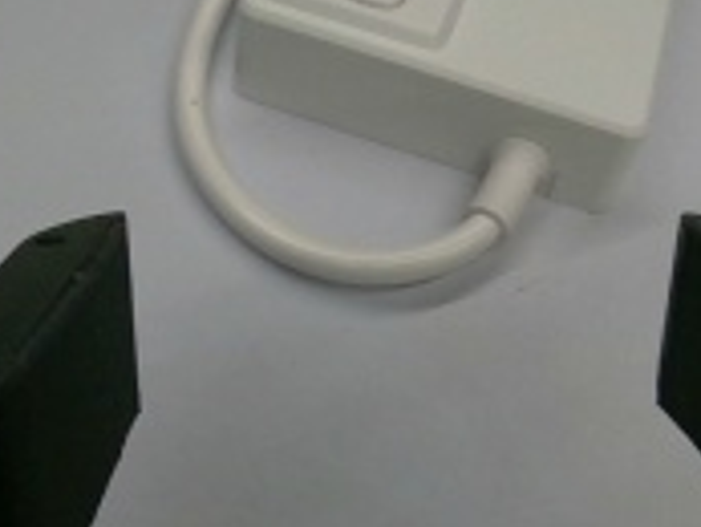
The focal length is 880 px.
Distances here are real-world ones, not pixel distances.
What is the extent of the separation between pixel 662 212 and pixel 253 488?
10.6 centimetres

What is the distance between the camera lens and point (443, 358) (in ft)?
0.546

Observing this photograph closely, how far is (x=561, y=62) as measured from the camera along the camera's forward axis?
179 millimetres

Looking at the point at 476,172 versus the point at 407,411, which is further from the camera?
the point at 476,172

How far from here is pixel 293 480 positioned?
151 mm

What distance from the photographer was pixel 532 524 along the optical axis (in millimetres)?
151

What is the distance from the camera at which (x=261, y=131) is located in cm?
19.3

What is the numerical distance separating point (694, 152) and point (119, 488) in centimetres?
14.4

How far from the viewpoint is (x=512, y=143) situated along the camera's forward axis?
0.589ft

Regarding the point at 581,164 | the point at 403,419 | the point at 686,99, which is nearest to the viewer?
the point at 403,419

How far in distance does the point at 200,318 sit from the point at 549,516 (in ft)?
0.237

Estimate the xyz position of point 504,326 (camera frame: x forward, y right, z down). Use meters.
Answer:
(0.172, 0.030, 0.012)

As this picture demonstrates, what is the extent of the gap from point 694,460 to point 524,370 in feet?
0.113

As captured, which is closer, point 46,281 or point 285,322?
point 46,281

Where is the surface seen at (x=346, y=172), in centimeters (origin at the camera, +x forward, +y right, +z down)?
(18.9, -0.1, -1.9)

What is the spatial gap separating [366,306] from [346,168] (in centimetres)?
3.4

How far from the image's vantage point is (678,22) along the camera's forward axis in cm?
22.5

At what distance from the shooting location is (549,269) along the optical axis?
180mm

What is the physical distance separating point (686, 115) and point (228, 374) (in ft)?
0.410

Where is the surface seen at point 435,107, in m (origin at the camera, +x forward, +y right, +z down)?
(0.181, 0.017, -0.032)

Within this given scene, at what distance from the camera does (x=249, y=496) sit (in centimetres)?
14.9

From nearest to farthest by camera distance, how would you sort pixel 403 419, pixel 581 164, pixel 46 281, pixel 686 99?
pixel 46 281, pixel 403 419, pixel 581 164, pixel 686 99
